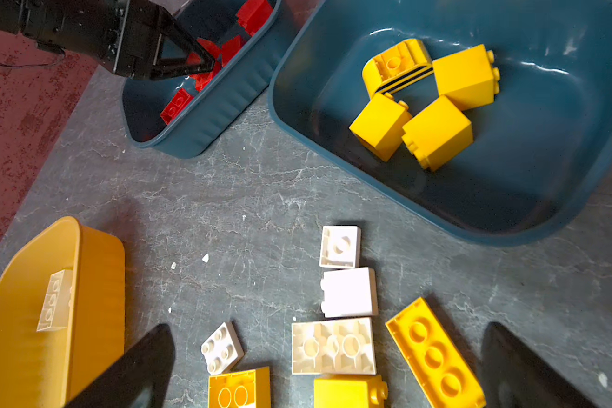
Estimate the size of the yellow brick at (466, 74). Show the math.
True size ≈ 4.3 cm
Opposite edges: (459, 51), (476, 106)
Apparent size = √((476 − 459)² + (106 − 51)²) = 58 px
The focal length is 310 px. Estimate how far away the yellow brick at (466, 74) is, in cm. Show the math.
Depth = focal length × true size ÷ apparent size = 310 × 4.3 ÷ 58 = 23.0 cm
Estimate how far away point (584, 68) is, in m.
0.22
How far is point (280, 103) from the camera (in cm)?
28.8
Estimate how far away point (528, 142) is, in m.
0.23
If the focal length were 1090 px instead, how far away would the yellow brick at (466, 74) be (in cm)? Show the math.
Depth = focal length × true size ÷ apparent size = 1090 × 4.3 ÷ 58 = 80.8 cm
